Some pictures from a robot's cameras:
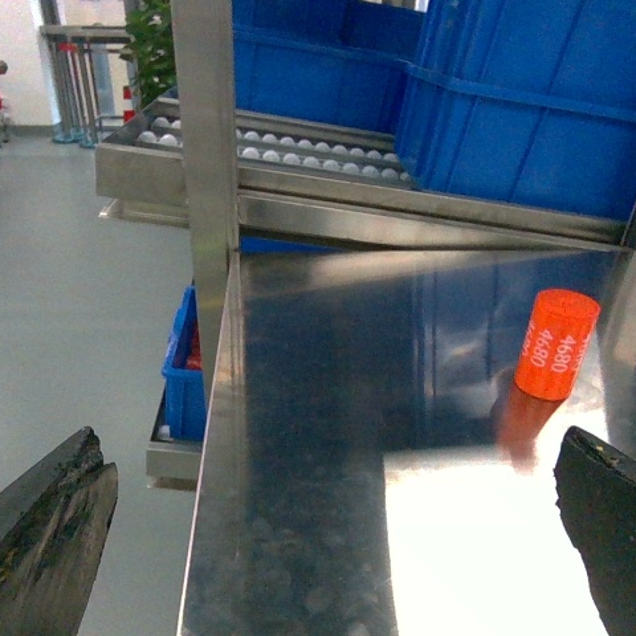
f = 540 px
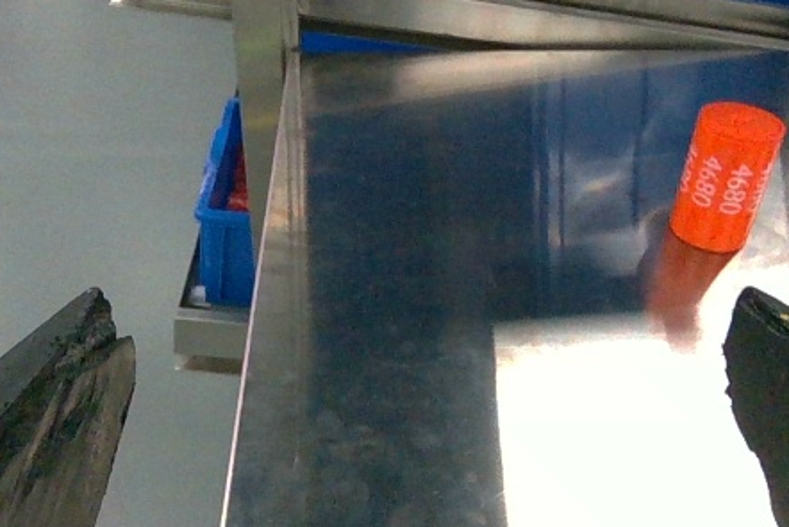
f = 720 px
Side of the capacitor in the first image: right.
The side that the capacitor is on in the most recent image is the right.
